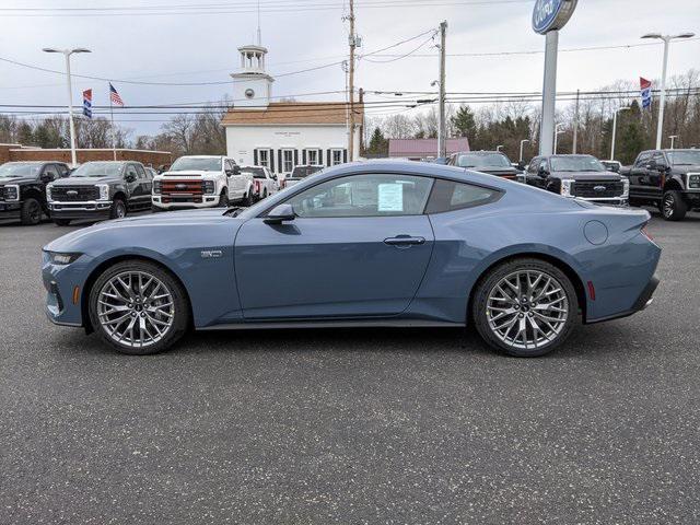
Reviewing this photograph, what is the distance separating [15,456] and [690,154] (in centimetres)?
1709

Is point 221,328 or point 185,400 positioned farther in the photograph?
point 221,328

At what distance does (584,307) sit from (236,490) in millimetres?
3028

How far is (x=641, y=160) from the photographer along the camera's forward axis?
1720 cm

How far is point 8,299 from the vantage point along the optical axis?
664 cm

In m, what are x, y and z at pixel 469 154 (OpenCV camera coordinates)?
(3.69, -3.32, 17.91)

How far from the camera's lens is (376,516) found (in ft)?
7.98

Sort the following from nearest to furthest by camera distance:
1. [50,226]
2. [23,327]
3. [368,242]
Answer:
[368,242] < [23,327] < [50,226]

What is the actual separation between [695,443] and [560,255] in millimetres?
1665

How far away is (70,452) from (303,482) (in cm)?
127

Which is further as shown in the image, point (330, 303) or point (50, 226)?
point (50, 226)

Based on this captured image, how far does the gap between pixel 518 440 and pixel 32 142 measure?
291ft

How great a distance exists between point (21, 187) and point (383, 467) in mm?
16307

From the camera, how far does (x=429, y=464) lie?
9.39 feet

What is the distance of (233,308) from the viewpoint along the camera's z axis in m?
4.42

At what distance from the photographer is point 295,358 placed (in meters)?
4.44

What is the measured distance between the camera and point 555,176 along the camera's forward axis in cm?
1509

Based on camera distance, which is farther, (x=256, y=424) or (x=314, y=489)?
(x=256, y=424)

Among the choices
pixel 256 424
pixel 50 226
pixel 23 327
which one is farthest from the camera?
pixel 50 226

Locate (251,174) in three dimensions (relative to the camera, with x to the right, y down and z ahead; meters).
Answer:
(-3.83, -3.40, 22.44)

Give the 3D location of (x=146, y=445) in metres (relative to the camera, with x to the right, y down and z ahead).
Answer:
(-1.08, 0.97, 3.08)

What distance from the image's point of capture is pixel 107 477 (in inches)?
109

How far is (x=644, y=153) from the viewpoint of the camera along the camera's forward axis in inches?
683
